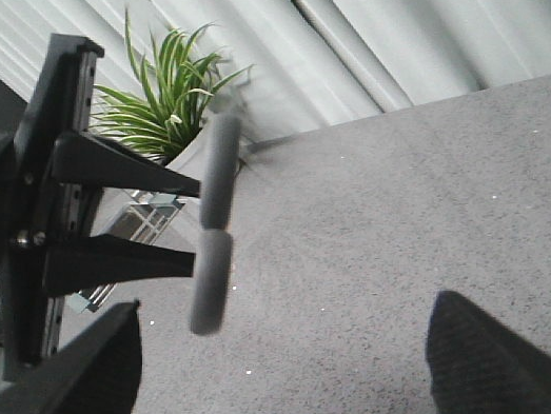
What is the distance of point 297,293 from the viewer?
656 mm

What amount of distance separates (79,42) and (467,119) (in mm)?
538

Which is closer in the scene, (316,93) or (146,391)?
(146,391)

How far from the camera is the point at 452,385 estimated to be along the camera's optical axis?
4.06 inches

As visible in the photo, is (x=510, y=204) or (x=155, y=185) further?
(x=510, y=204)

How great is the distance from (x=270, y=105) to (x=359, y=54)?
308 millimetres

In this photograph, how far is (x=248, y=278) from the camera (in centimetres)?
78.0

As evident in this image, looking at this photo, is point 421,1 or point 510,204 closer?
point 510,204

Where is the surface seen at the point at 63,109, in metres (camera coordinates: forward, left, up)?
(0.244, 0.099, 0.046)

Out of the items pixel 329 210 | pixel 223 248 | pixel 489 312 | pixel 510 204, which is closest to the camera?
pixel 223 248

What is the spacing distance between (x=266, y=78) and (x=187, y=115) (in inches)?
8.93

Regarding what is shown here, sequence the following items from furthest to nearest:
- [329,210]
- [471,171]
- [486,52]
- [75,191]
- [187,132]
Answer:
[187,132] → [329,210] → [486,52] → [471,171] → [75,191]

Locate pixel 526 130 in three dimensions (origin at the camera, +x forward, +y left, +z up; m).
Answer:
(0.563, -0.276, 0.085)

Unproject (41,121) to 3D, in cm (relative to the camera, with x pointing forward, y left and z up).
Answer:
(23.7, 10.6, 3.9)

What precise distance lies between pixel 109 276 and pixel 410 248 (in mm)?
383

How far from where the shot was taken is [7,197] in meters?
0.233

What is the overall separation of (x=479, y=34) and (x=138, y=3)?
67.7 centimetres

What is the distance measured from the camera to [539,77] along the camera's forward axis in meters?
0.614

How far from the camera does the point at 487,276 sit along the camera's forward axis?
460 mm

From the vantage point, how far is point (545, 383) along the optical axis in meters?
0.075

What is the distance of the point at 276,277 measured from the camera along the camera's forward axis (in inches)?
28.48

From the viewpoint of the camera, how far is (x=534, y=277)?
16.72 inches

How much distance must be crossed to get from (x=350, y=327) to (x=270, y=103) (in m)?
0.616
